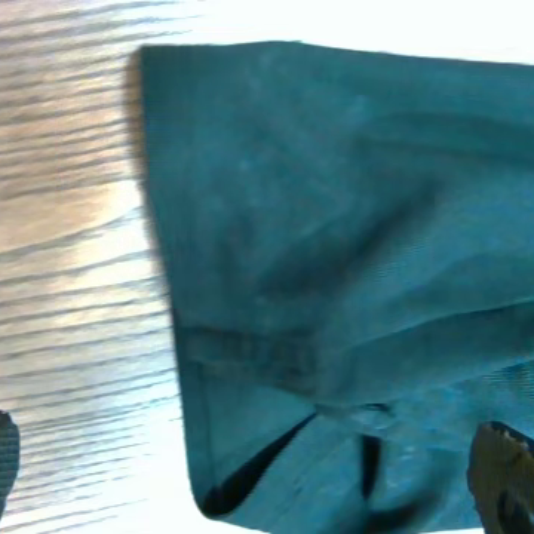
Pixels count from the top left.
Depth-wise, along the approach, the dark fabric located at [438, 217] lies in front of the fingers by 9 centimetres.
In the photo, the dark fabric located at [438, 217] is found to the right of the gripper.
